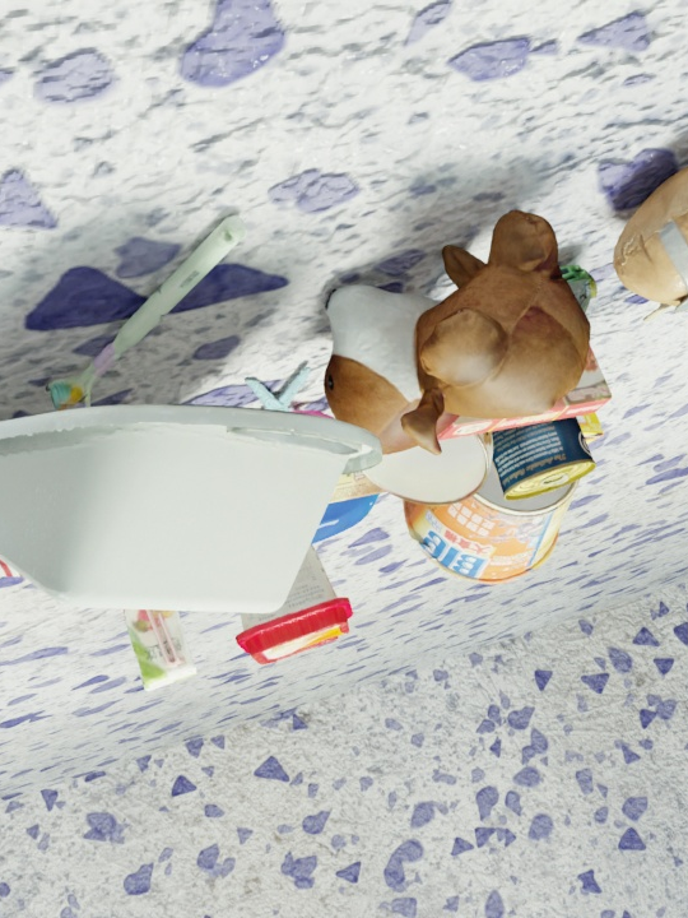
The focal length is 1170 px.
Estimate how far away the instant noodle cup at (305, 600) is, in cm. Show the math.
Endpoints: (321, 563), (239, 646)
Real size ≈ 11.7 cm
Size in pixels = √((321 - 239)² + (646 - 563)²) = 117 px
Depth = focal length · real size / size in pixels = 1170 · 11.7 / 117 = 117.0 cm
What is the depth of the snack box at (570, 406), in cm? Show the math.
Endpoints: (439, 439), (600, 368)
Real size ≈ 12.9 cm
Size in pixels = √((600 - 439)² + (439 - 368)²) = 176 px
Depth = focal length · real size / size in pixels = 1170 · 12.9 / 176 = 85.8 cm
